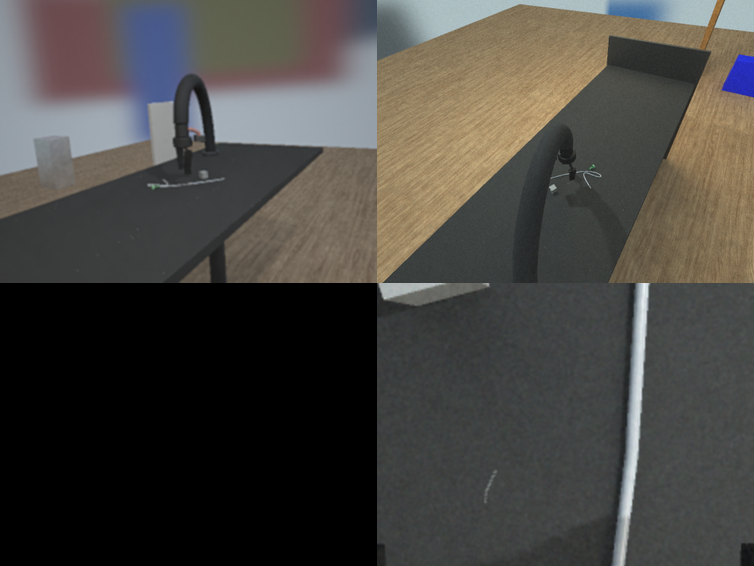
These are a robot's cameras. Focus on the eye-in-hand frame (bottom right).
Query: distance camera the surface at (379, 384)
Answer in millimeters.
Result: 147
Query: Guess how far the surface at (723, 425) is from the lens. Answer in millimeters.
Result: 143
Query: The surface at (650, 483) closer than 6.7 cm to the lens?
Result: no
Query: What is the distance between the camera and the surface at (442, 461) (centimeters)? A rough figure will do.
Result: 15
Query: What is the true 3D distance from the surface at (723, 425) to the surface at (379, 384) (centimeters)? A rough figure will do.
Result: 11
